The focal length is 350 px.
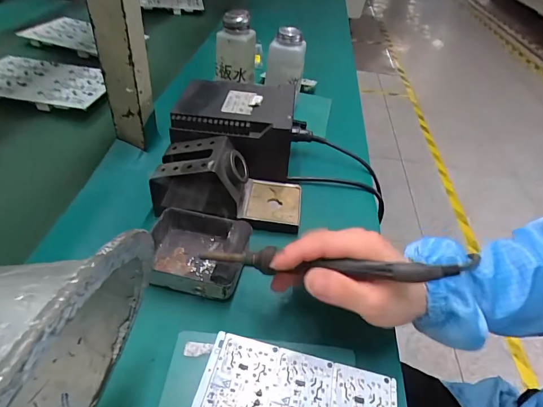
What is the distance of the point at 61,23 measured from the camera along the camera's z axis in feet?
2.495

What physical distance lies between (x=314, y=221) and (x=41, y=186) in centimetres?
47.4

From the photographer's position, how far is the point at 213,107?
0.403 metres

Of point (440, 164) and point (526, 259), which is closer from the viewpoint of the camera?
point (526, 259)

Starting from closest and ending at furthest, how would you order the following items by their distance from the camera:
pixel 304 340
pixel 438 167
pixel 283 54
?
1. pixel 304 340
2. pixel 283 54
3. pixel 438 167

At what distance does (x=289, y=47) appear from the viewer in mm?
506

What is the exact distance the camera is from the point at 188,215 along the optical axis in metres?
0.361

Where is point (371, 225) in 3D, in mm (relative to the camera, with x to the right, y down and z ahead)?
(158, 35, 554)

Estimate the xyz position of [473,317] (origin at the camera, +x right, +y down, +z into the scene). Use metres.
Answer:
(0.146, 0.082, 0.254)

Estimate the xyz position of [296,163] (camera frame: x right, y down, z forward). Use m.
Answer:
(0.035, -0.055, 0.485)

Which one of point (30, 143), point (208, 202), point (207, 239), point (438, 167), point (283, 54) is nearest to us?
point (207, 239)

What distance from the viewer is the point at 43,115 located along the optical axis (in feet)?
1.740

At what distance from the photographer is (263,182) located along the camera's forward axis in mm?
427

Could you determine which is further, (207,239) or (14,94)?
(14,94)

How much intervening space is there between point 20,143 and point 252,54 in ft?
1.296

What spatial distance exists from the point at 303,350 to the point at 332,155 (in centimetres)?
28.5

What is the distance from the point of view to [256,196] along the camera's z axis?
16.03 inches

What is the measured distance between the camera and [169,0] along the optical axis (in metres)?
0.975

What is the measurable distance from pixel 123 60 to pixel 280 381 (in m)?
0.358

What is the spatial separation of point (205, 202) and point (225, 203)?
0.91 inches

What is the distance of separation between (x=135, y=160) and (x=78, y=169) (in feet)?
0.698

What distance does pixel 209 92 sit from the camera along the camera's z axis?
432 mm

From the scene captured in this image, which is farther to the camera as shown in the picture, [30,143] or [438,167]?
[438,167]
